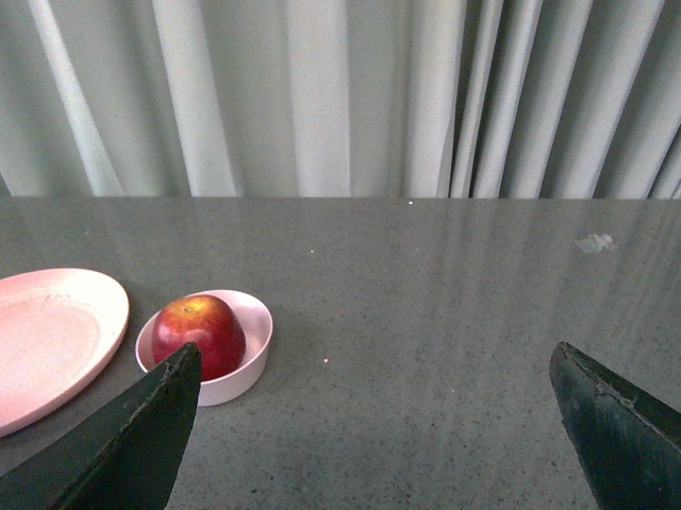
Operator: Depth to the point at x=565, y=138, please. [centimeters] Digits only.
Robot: 65.7
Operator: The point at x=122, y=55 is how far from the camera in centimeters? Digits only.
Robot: 62.3
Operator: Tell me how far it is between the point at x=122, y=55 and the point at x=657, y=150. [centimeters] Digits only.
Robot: 82.2
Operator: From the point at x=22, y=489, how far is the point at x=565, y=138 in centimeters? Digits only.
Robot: 75.0
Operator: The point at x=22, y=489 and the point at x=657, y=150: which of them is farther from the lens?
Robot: point at x=657, y=150
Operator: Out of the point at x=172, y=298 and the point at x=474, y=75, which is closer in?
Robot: point at x=172, y=298
